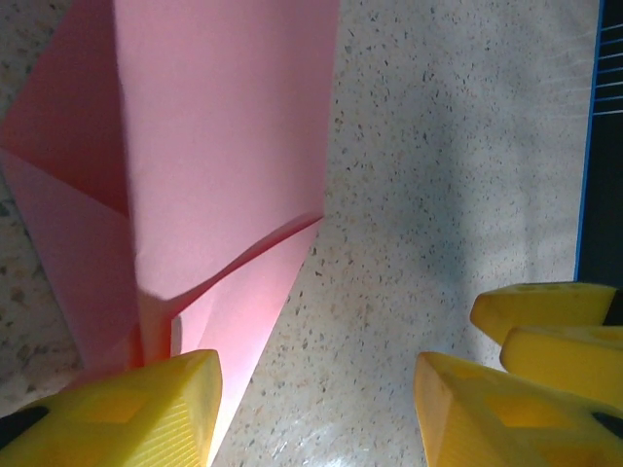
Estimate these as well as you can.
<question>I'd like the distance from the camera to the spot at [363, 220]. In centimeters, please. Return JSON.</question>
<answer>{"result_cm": 18.0}</answer>
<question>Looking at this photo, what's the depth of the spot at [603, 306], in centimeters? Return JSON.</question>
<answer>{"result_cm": 17.6}</answer>
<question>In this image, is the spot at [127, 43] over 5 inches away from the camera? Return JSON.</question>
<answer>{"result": false}</answer>
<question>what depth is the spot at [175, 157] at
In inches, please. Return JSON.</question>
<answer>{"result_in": 3.5}</answer>
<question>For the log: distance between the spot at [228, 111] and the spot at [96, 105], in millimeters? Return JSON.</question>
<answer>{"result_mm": 30}</answer>
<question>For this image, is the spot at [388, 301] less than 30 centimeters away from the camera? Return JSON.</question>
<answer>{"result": true}</answer>
